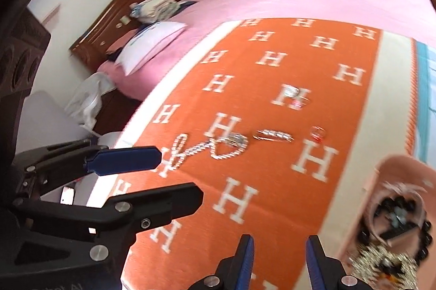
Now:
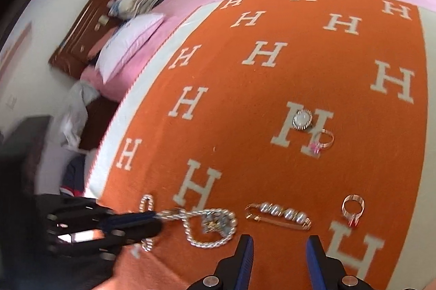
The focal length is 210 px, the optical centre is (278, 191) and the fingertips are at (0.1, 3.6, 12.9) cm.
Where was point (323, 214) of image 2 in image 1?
[301, 136]
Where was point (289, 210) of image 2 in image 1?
[281, 133]
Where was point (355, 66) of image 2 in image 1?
[327, 67]
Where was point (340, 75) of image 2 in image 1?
[317, 72]
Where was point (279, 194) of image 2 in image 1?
[275, 125]
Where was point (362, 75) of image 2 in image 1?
[330, 71]
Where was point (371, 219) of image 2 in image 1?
[329, 138]
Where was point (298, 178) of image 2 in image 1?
[287, 119]
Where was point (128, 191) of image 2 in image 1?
[164, 135]
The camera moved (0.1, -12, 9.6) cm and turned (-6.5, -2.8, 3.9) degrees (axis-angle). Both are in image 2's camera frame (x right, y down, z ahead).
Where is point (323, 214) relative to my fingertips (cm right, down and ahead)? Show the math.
Same point in image 1: (301, 136)
Lens distortion: small
Corrected for the turn = (301, 136) rotated by (6.5, 2.8, -3.9) degrees = (308, 107)
Parallax in y = 107 - 214 = -107 px
Pixels from centre = 107 - 191 = -84 px
Depth = (focal length · move down - pixels from centre · move ahead) / parallax = (210 · (-12) - (-84) · 9.6) / (-107) = (-2520 - (-806.4)) / (-107) = -1713.6 / (-107) = 16.0 cm
Right of the camera = (x - centre x) · depth / focal length = (323 - 278) · 16.0 / 210 = 3.4 cm
Down from the camera = (y - centre y) · depth / focal length = (214 - 191) · 16.0 / 210 = 1.8 cm
Offset = (right, down, depth) - fingertips = (3.4, 1.8, 16.0) - (0.1, 3.6, 12.9) = (3.3, -1.8, 3.1) cm
Would closing now pinch that exact spot? no
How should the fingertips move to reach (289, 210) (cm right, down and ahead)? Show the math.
Same point in image 1: (281, 133)
Lens distortion: small
Corrected for the turn = (281, 133) rotated by (6.5, 2.8, -3.9) degrees = (287, 106)
Parallax in y = 106 - 210 = -104 px
Pixels from centre = 106 - 191 = -85 px
Depth = (focal length · move down - pixels from centre · move ahead) / parallax = (210 · (-12) - (-85) · 9.6) / (-104) = (-2520 - (-816)) / (-104) = -1704 / (-104) = 16.4 cm
Right of the camera = (x - centre x) · depth / focal length = (289 - 278) · 16.4 / 210 = 0.9 cm
Down from the camera = (y - centre y) · depth / focal length = (210 - 191) · 16.4 / 210 = 1.5 cm
Offset = (right, down, depth) - fingertips = (0.9, 1.5, 16.4) - (0.1, 3.6, 12.9) = (0.8, -2.1, 3.5) cm
Would closing now pinch that exact spot? no
